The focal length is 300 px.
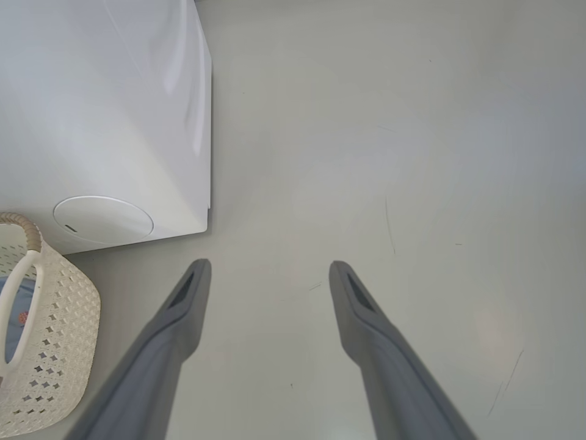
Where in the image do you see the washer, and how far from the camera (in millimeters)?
(53, 121), 209 millimeters

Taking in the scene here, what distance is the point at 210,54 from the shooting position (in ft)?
2.010

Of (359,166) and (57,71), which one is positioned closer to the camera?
(57,71)

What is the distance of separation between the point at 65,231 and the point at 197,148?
0.636ft

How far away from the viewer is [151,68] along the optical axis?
0.273 meters

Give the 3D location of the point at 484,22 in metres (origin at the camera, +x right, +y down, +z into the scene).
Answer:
(0.346, -0.356, 0.561)

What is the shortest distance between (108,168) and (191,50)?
282mm

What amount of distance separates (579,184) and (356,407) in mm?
373

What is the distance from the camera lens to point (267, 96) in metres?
0.522

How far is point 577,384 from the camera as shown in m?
0.286

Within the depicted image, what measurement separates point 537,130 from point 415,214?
218mm

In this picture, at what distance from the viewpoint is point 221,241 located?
390 millimetres

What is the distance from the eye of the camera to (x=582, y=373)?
0.290 metres

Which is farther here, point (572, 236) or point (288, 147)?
point (288, 147)

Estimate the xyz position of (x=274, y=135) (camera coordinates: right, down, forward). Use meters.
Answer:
(-0.029, -0.133, 0.475)

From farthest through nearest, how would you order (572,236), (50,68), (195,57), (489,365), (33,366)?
(195,57)
(572,236)
(489,365)
(33,366)
(50,68)

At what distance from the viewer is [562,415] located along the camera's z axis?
276 millimetres

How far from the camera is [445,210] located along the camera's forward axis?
1.260 ft
